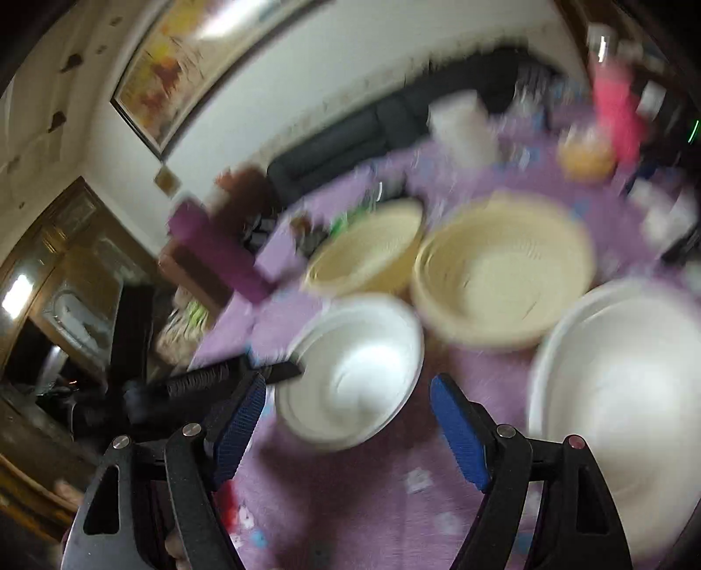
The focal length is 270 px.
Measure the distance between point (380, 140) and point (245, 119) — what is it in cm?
99.1

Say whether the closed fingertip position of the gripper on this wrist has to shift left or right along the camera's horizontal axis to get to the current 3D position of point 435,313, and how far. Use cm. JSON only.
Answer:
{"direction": "right", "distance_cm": 6.0}

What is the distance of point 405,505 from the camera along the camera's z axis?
141mm

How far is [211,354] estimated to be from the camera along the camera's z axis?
0.420 meters

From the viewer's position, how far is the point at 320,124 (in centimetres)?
140.7

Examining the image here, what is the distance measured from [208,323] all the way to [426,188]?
1601 millimetres

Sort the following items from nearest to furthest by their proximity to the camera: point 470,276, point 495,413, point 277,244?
point 495,413 < point 470,276 < point 277,244

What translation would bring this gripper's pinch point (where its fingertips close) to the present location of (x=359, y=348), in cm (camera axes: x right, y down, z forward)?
(1.1, 0.5, 11.5)

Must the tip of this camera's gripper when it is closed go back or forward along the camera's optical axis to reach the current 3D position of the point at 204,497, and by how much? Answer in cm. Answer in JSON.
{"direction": "back", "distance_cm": 8.4}

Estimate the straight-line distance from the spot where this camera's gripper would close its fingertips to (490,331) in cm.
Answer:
8.8

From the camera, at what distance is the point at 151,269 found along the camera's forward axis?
2687 mm

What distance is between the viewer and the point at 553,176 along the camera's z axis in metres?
0.237

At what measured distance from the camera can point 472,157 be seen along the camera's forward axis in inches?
12.24

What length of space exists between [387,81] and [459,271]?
1502mm

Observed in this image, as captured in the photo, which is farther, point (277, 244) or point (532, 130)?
point (277, 244)

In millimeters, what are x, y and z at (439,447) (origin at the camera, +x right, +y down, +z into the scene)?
(64, 100, 158)

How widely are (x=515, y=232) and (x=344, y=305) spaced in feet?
0.571

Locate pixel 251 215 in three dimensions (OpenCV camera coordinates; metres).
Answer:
(-0.607, -0.560, 1.586)

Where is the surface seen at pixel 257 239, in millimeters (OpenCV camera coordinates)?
(-500, -356, 1431)

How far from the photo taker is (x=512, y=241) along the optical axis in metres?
0.211

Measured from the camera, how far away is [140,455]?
5.8 centimetres

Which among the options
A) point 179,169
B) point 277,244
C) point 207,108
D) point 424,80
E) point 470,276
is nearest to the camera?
point 470,276

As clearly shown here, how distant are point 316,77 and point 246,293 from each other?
59.11 inches

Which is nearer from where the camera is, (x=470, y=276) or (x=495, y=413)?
(x=495, y=413)

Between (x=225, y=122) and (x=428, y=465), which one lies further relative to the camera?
(x=225, y=122)

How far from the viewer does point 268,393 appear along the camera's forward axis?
29.1 cm

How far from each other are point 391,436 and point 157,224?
3265 millimetres
